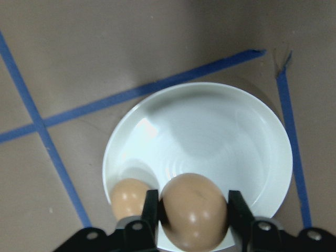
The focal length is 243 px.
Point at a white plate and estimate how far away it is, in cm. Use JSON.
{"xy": [226, 132], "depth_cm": 23.8}
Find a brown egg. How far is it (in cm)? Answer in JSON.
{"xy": [194, 211], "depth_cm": 13.3}
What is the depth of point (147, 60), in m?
0.23
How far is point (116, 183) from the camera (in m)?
0.24
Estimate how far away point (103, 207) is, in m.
0.27
